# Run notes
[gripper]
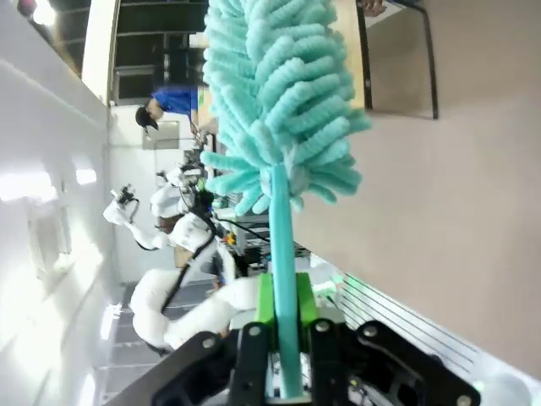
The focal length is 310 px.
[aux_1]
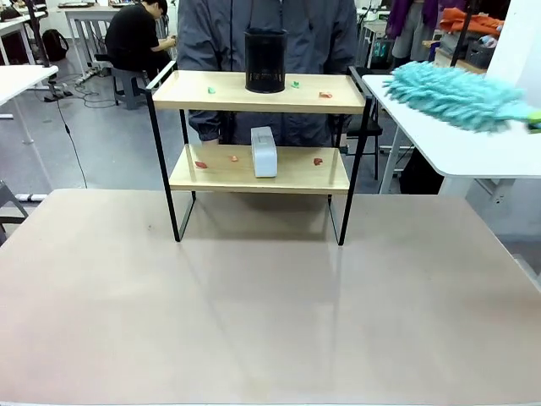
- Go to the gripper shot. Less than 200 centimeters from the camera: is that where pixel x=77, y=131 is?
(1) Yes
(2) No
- 2
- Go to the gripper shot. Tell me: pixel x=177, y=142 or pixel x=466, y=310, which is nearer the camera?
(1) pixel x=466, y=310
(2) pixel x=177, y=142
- 1
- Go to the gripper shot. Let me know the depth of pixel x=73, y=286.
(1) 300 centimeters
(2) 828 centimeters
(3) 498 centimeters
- 1
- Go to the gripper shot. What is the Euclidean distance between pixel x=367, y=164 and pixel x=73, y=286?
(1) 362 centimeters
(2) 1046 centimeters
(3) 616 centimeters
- 1
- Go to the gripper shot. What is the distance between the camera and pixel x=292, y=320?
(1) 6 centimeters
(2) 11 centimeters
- 2
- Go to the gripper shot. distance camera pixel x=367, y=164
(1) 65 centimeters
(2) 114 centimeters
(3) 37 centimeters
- 1
